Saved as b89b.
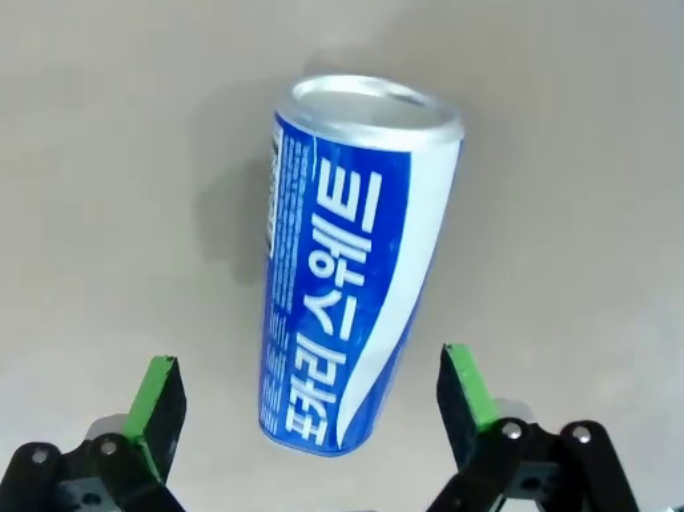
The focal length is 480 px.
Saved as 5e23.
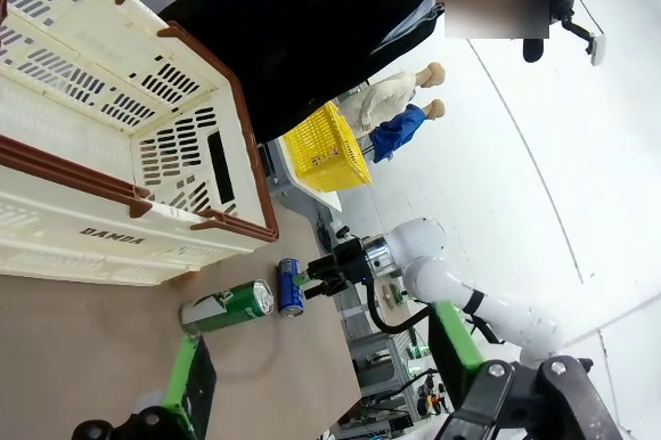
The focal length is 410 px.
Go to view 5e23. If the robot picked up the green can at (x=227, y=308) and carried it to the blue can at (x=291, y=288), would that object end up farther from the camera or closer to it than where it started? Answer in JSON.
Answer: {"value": "farther"}
